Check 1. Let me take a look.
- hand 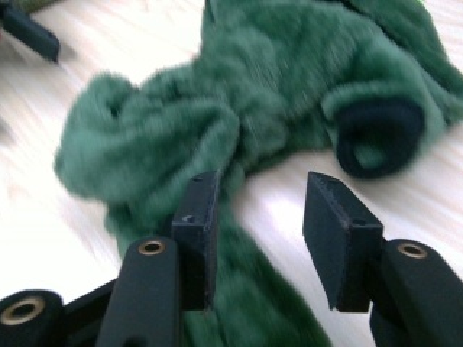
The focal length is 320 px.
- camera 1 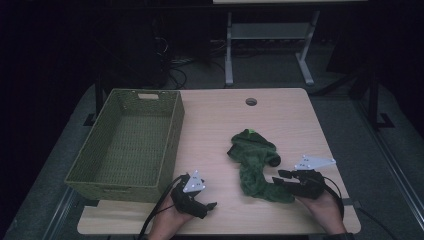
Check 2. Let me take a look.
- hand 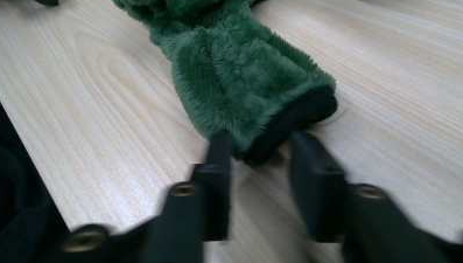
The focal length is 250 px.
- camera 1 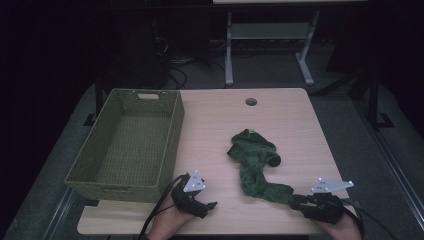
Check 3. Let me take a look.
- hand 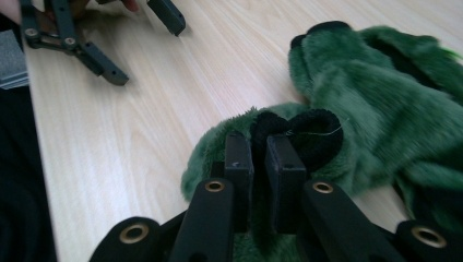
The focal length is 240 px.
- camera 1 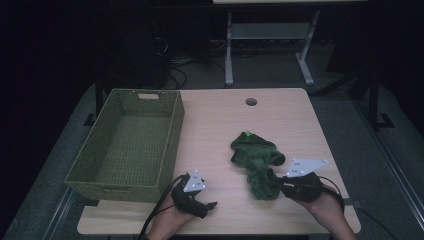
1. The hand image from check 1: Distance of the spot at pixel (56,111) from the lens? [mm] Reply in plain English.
The distance from the camera to the spot at pixel (56,111) comes out to 222 millimetres.
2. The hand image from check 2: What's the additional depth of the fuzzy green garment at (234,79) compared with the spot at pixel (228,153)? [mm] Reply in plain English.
The fuzzy green garment at (234,79) sits deeper in the scene than the spot at pixel (228,153), by 30 millimetres.
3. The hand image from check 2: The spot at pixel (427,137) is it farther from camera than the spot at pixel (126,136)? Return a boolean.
false
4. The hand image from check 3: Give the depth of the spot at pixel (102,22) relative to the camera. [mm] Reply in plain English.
The photo places the spot at pixel (102,22) at a depth of 266 millimetres.
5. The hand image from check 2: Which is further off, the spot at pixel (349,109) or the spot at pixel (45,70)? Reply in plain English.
Of the spot at pixel (349,109) and the spot at pixel (45,70), the one farther from the camera is the spot at pixel (45,70).
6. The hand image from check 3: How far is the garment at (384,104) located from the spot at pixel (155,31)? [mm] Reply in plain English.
The Euclidean distance from the garment at (384,104) to the spot at pixel (155,31) measures 231 millimetres.
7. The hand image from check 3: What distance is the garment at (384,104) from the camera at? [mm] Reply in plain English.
Seen from the camera, the garment at (384,104) lies at a depth of 123 millimetres.
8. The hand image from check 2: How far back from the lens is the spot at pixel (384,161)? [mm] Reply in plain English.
In camera coordinates, the spot at pixel (384,161) has a depth of 109 millimetres.
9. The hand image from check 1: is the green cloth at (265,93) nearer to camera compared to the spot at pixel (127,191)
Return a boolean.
false
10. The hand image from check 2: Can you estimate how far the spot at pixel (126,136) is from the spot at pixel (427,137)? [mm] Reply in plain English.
Between the spot at pixel (427,137) and the spot at pixel (126,136), the distance is 149 millimetres.
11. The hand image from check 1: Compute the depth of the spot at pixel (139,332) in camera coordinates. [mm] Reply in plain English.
The spot at pixel (139,332) lies at roughly 47 millimetres from the camera.
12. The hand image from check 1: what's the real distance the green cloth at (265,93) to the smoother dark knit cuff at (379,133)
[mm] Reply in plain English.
From the green cloth at (265,93) to the smoother dark knit cuff at (379,133) it is 55 millimetres.
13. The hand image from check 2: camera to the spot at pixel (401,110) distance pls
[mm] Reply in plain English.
The spot at pixel (401,110) has a depth from the camera of 118 millimetres.
